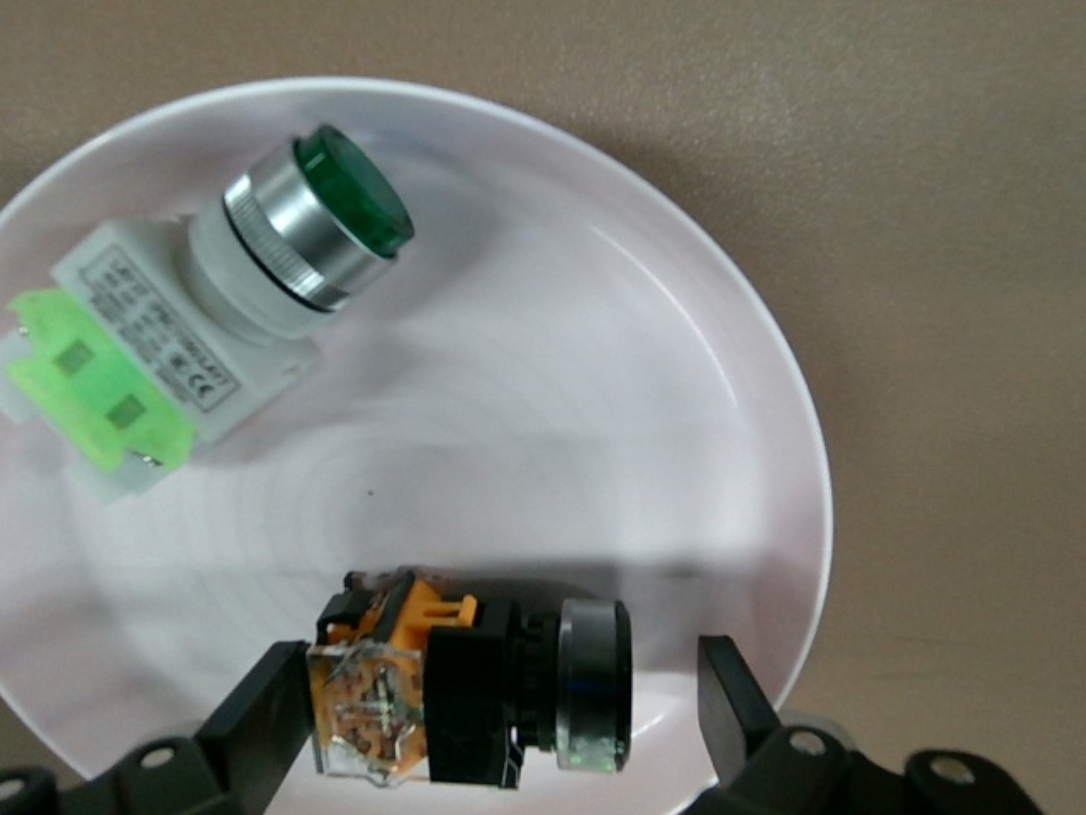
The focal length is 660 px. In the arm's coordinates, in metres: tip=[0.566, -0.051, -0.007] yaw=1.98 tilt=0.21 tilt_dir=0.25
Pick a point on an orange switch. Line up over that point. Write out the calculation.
Orange switch: at (477, 688)
Where the gripper would land: (503, 649)
Offset right in the picture ≈ -0.002 m
Offset up in the picture ≈ 0.012 m, ignoring height (the point only appears below the landing spot because of the viewpoint)
Picture right, in the arm's axes = (cos(yaw), sin(yaw)) = (cos(1.98), sin(1.98)) = (-0.398, 0.917)
Picture up, in the arm's axes = (-sin(yaw), cos(yaw)) = (-0.917, -0.398)
Move = offset right · picture right + offset up · picture up = -0.002 · (-0.398, 0.917) + 0.012 · (-0.917, -0.398) = (-0.010, -0.007) m
New position = tip + move = (0.566, -0.051) + (-0.010, -0.007) = (0.556, -0.058) m
Distance to move = √((-0.010)² + (-0.007)²) = 0.012 m
Lined up before moving (within 0.02 m)? 0.012 < 0.02, so yes
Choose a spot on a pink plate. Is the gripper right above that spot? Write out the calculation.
Pink plate: at (749, 444)
Where the gripper would land: (503, 649)
Offset right in the picture ≈ 0.054 m
Offset up in the picture ≈ 0.057 m
Picture right, in the arm's axes = (cos(yaw), sin(yaw)) = (cos(1.98), sin(1.98)) = (-0.398, 0.917)
Picture up, in the arm's axes = (-sin(yaw), cos(yaw)) = (-0.917, -0.398)
Move = offset right · picture right + offset up · picture up = 0.054 · (-0.398, 0.917) + 0.057 · (-0.917, -0.398) = (-0.074, 0.027) m
New position = tip + move = (0.566, -0.051) + (-0.074, 0.027) = (0.492, -0.024) m
Distance to move = √((-0.074)² + 0.027²) = 0.079 m
Lined up (within 0.02 m)? 0.079 ≥ 0.02, so no
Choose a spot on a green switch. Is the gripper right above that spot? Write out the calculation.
Green switch: at (223, 323)
Where the gripper would land: (503, 649)
Offset right in the picture ≈ -0.043 m
Offset up in the picture ≈ 0.087 m
Picture right, in the arm's axes = (cos(yaw), sin(yaw)) = (cos(1.98), sin(1.98)) = (-0.398, 0.917)
Picture up, in the arm's axes = (-sin(yaw), cos(yaw)) = (-0.917, -0.398)
Move = offset right · picture right + offset up · picture up = -0.043 · (-0.398, 0.917) + 0.087 · (-0.917, -0.398) = (-0.063, -0.074) m
New position = tip + move = (0.566, -0.051) + (-0.063, -0.074) = (0.503, -0.125) m
Distance to move = √((-0.063)² + (-0.074)²) = 0.097 m
Lined up (within 0.02 m)? 0.097 ≥ 0.02, so no
